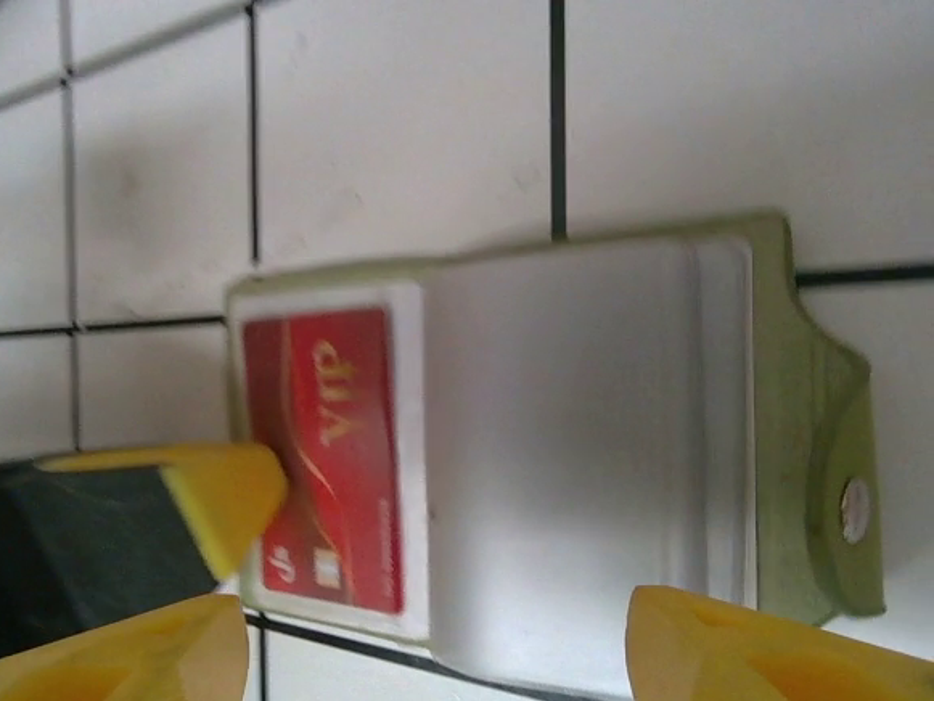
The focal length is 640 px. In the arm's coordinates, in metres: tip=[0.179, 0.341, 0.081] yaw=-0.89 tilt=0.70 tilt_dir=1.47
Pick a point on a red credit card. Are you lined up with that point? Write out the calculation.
Red credit card: at (320, 397)
Going straight down, the gripper lands at: (567, 542)
Error right in the picture ≈ -0.073 m
Error up in the picture ≈ 0.034 m
Picture right, in the arm's axes = (cos(yaw), sin(yaw)) = (cos(-0.89), sin(-0.89)) = (0.629, -0.777)
Picture up, in the arm's axes = (-sin(yaw), cos(yaw)) = (0.777, 0.629)
Move = error right · picture right + error up · picture up = -0.073 · (0.629, -0.777) + 0.034 · (0.777, 0.629) = (-0.019, 0.078) m
Goal = tip + move = (0.179, 0.341) + (-0.019, 0.078) = (0.160, 0.419) m
Distance to move = √((-0.019)² + 0.078²) = 0.080 m
Lined up (within 0.02 m)? 0.080 ≥ 0.02, so no
